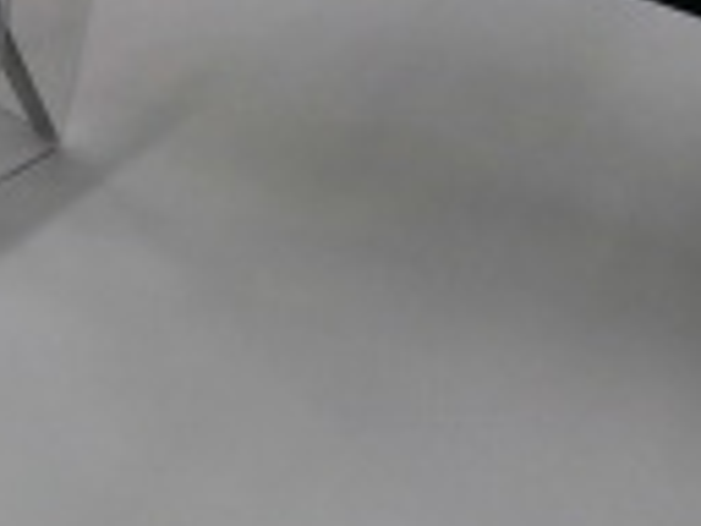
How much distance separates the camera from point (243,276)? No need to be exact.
30 cm.
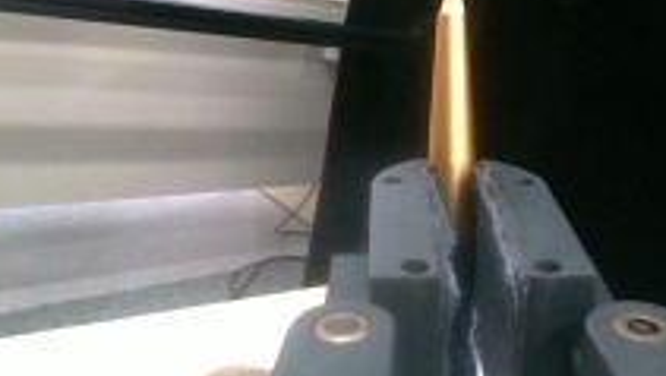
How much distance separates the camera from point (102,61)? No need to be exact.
141 cm.
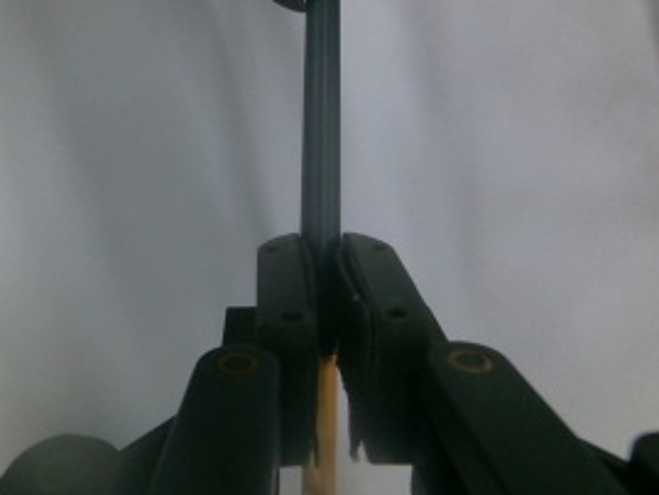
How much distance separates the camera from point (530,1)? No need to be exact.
18 cm.
